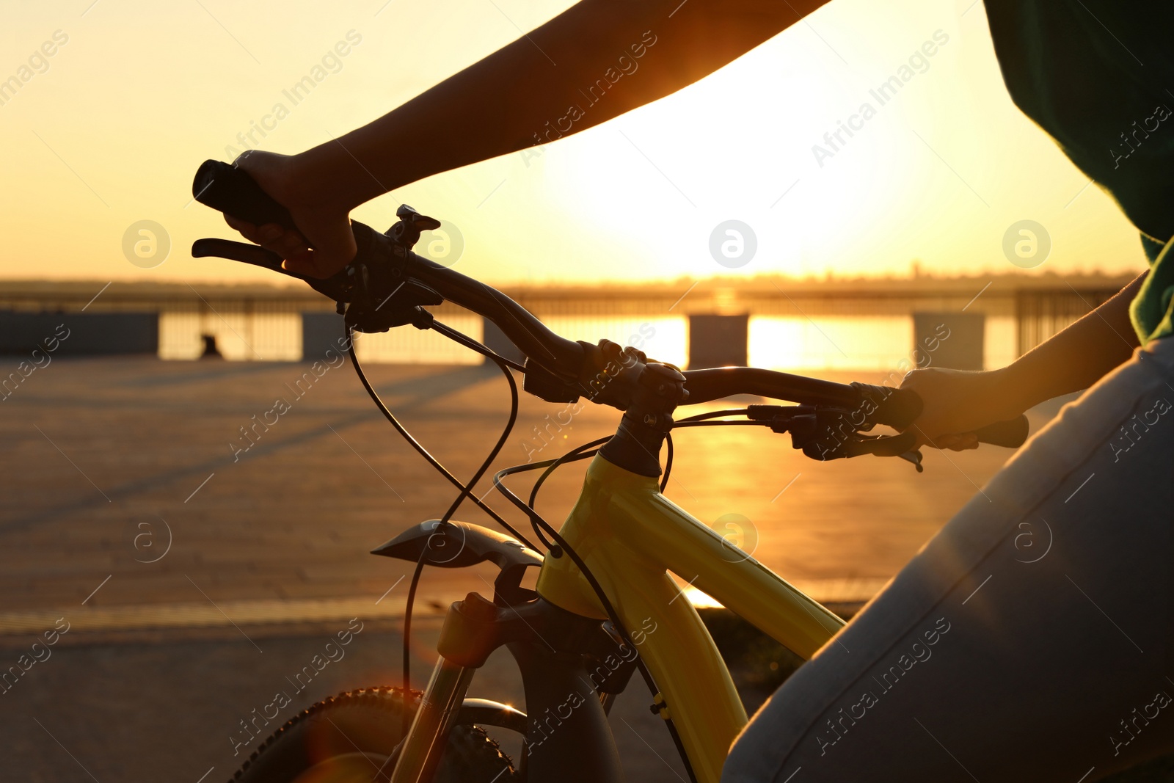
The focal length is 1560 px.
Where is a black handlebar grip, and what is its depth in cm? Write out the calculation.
Position in the image: (911, 409)
Endpoints: (854, 385), (1026, 438)
Span in pixels = √((1026 − 854)² + (438 − 385)²) = 180 px
Real span ≈ 13.5 cm
Distance from the camera = focal length × real span / span in pixels = 1560 × 13.5 / 180 = 117.0 cm
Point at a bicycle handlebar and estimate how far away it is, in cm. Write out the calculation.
Position in the image: (516, 319)
Endpoints: (193, 190), (1021, 442)
Span in pixels = √((1021 − 193)² + (442 − 190)²) = 865 px
Real span ≈ 59.3 cm
Distance from the camera = focal length × real span / span in pixels = 1560 × 59.3 / 865 = 106.9 cm
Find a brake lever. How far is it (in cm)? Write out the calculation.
Position in the image: (271, 264)
Endpoints: (195, 241), (351, 291)
Span in pixels = √((351 − 195)² + (291 − 241)²) = 164 px
Real span ≈ 10.7 cm
Distance from the camera = focal length × real span / span in pixels = 1560 × 10.7 / 164 = 101.8 cm
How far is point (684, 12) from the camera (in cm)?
89.2
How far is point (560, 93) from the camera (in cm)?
90.3
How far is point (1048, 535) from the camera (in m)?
0.835
